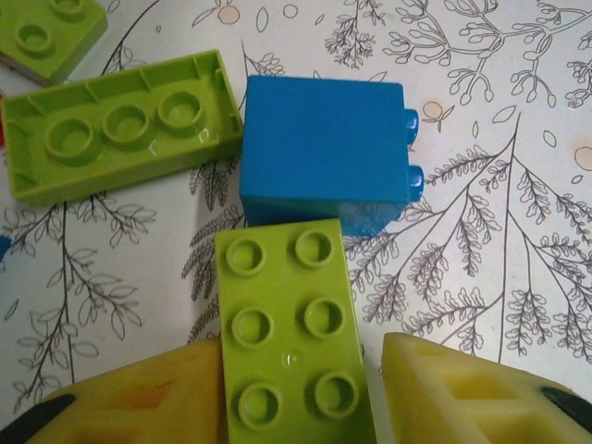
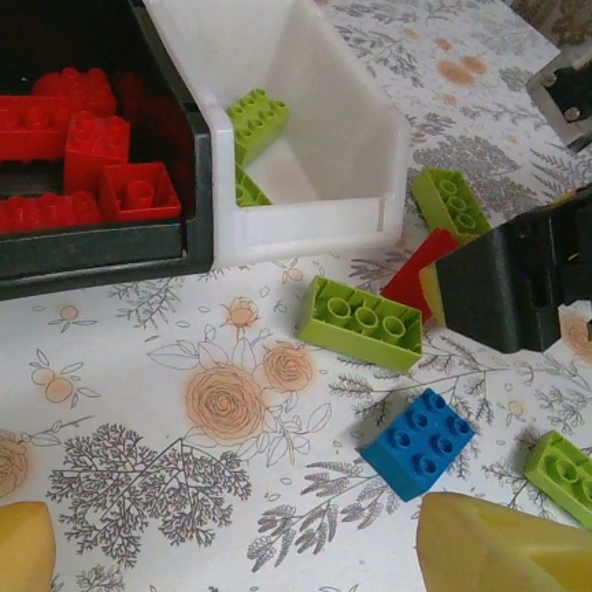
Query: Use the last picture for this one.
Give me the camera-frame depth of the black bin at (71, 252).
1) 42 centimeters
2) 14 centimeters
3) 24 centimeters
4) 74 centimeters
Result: 3) 24 centimeters
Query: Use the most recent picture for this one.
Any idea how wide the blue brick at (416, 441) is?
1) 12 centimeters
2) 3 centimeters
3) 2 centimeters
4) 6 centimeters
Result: 2) 3 centimeters
